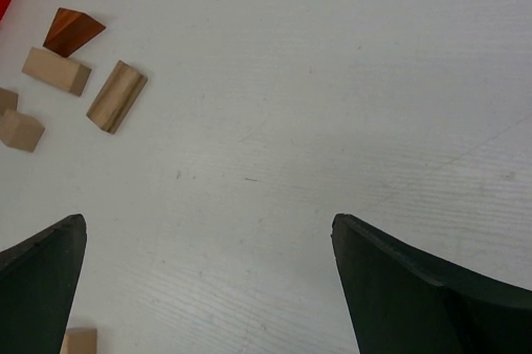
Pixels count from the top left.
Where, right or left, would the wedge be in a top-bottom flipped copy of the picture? Left.
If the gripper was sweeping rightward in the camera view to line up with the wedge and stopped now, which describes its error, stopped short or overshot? Overshot.
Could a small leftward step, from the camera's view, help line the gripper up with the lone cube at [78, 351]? Yes.
